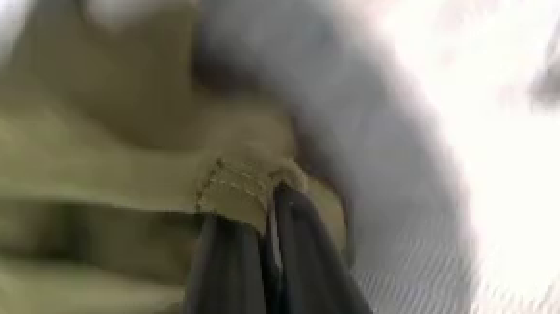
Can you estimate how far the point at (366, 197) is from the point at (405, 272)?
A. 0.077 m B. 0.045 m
A. 0.077 m
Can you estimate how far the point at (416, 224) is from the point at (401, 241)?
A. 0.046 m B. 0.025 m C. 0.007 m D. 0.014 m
B. 0.025 m
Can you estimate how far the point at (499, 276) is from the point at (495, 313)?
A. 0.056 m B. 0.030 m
B. 0.030 m
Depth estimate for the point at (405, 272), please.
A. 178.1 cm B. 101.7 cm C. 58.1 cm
C. 58.1 cm
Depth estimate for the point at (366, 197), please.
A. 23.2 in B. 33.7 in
A. 23.2 in
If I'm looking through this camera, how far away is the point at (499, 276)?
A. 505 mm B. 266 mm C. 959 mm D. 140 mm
A. 505 mm
